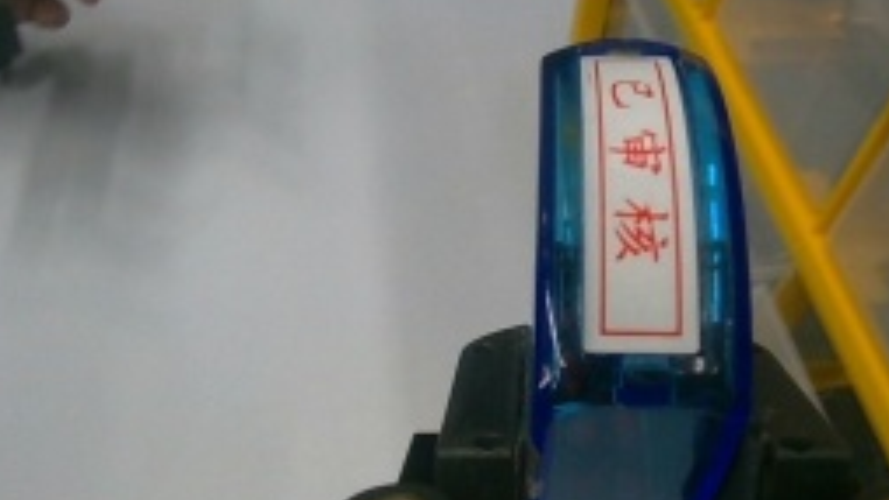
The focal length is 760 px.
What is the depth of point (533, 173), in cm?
42.3
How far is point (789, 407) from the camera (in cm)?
8.5
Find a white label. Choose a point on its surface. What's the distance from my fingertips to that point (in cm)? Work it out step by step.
Where the fingertips would meet: pixel (594, 396), depth ≈ 11.2 cm
White label: pixel (642, 288), depth ≈ 7.6 cm
Forward = object depth - fingertip depth = 7.6 - 11.2 = -3.6 cm
Right of the fingertips ≈ 0.2 cm
Down from the fingertips ≈ -1.3 cm
Distance = √(forward² + right² + down²) = √((-3.6)² + 0.2² + (-1.3)²) = 3.8 cm
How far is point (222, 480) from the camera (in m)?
0.302
